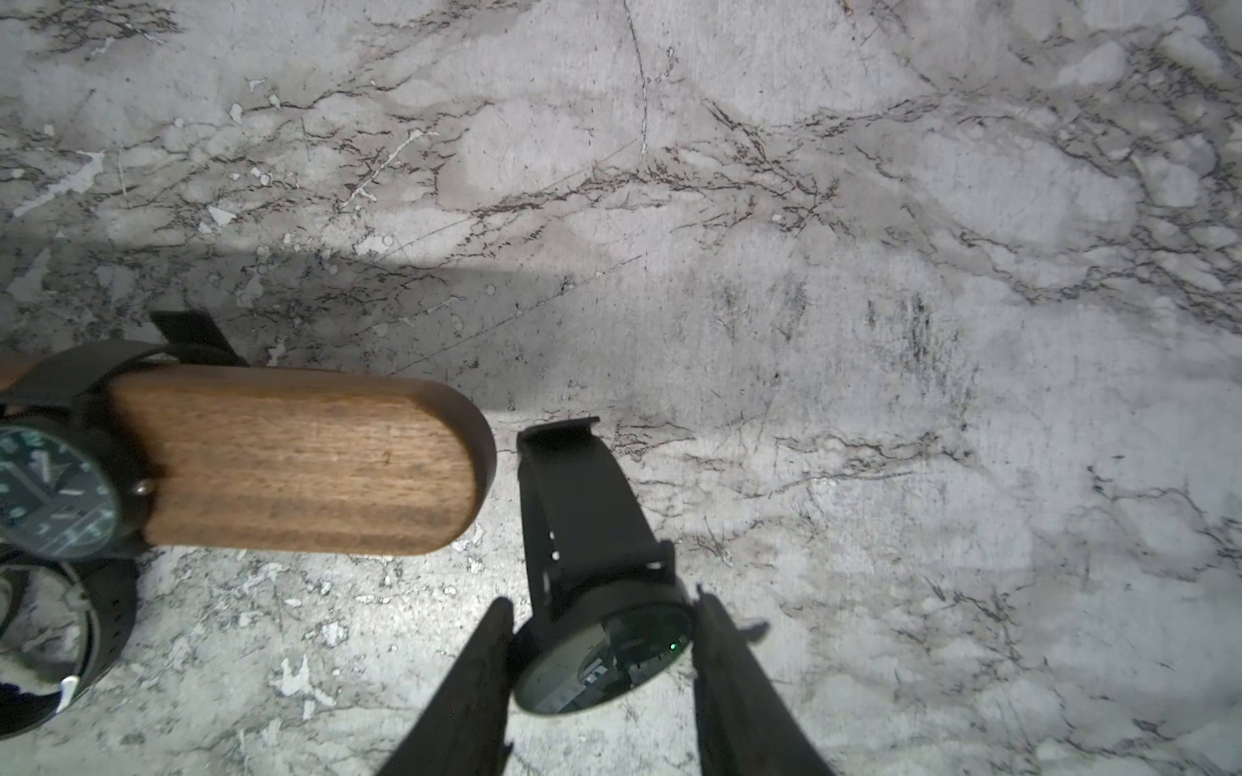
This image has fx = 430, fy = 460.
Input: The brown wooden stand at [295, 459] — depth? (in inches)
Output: It's roughly 4.9 inches from the lens.
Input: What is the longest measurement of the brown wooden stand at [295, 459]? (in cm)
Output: Roughly 9.8 centimetres at its longest.
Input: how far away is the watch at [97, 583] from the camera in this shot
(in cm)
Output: Its depth is about 18.4 centimetres.
